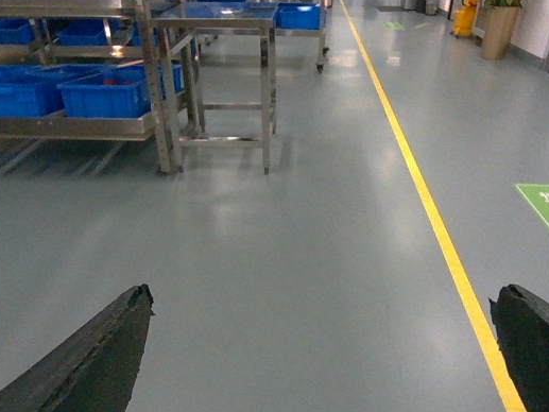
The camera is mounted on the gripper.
Calculate the distance from the spot at (186,151) to the spot at (59,90). (in feet)
Answer: 2.4 ft
Depth of the spot at (160,90) from the viewer in feet?
Answer: 6.8 ft
From where this photo was taken, how far away is the spot at (445,236) in feet?
Answer: 6.0 ft
Is the spot at (526,346) located more distant from the camera compared to the spot at (70,76)?
Answer: Nope
Is the spot at (59,90) farther from the camera than the spot at (186,151), or is it the other way around?
Answer: The spot at (186,151)
